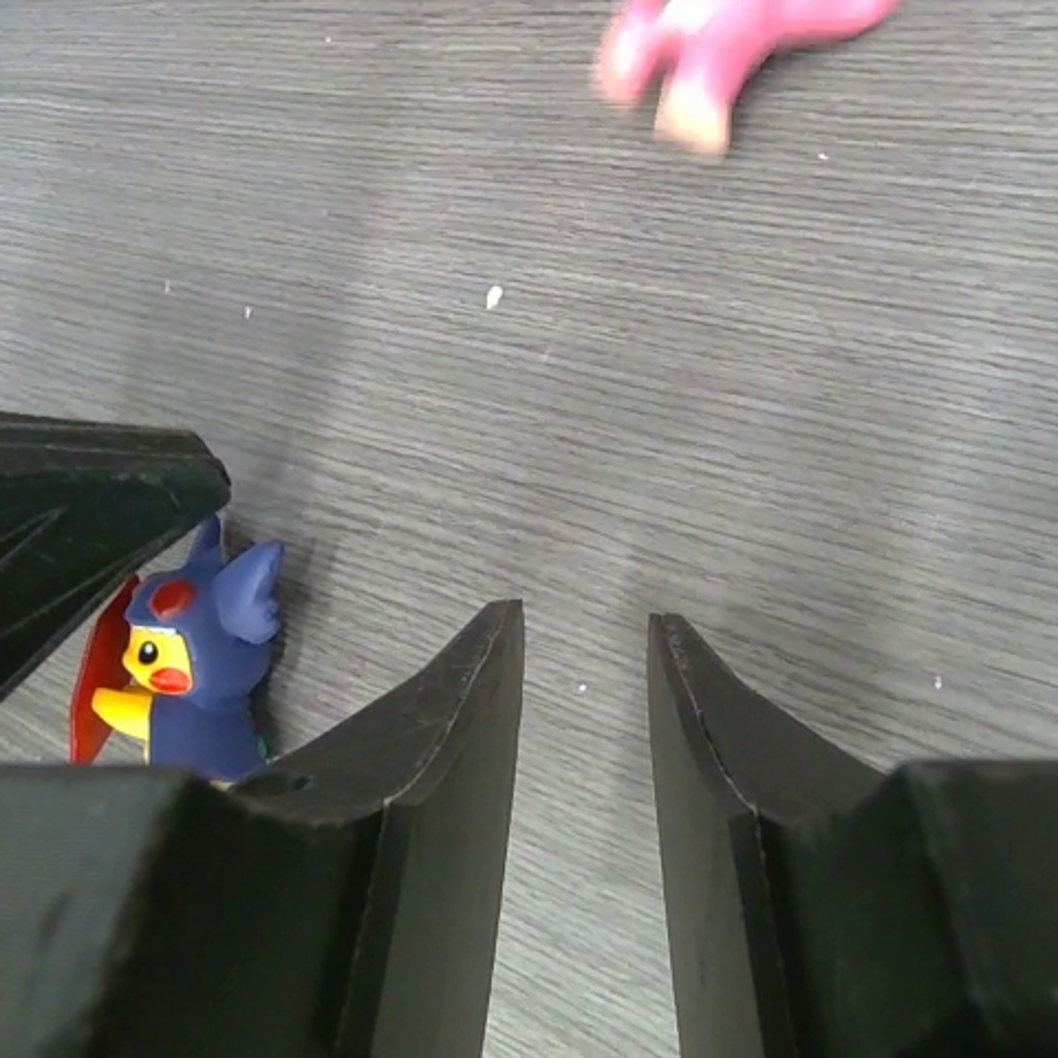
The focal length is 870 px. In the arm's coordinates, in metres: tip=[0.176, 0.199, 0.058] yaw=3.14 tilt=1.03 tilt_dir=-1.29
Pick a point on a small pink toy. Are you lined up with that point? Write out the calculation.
Small pink toy: at (713, 42)
Where the gripper would land if lowered vertically: (668, 627)
Gap right in the picture ≈ 0.020 m
Gap up in the picture ≈ 0.113 m
Picture right, in the arm's axes = (cos(yaw), sin(yaw)) = (cos(3.14), sin(3.14)) = (-1.000, 0.002)
Picture up, in the arm's axes = (-sin(yaw), cos(yaw)) = (-0.002, -1.000)
Move = gap right * picture right + gap up * picture up = 0.020 * (-1.000, 0.002) + 0.113 * (-0.002, -1.000) = (-0.020, -0.113) m
New position = tip + move = (0.176, 0.199) + (-0.020, -0.113) = (0.156, 0.086) m
Length of the move = sqrt((-0.020)^2 + (-0.113)^2) = 0.115 m
Lined up (within 0.02 m)? 0.115 >= 0.02, so no
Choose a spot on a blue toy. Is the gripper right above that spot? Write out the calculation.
Blue toy: at (203, 618)
Where the gripper would land if lowered vertically: (668, 627)
Gap right in the picture ≈ -0.107 m
Gap up in the picture ≈ 0.001 m
Picture right, in the arm's axes = (cos(yaw), sin(yaw)) = (cos(3.14), sin(3.14)) = (-1.000, 0.002)
Picture up, in the arm's axes = (-sin(yaw), cos(yaw)) = (-0.002, -1.000)
Move = gap right * picture right + gap up * picture up = -0.107 * (-1.000, 0.002) + 0.001 * (-0.002, -1.000) = (0.107, -0.001) m
New position = tip + move = (0.176, 0.199) + (0.107, -0.001) = (0.283, 0.198) m
Length of the move = sqrt(0.107^2 + (-0.001)^2) = 0.107 m
Lined up (within 0.02 m)? 0.107 >= 0.02, so no
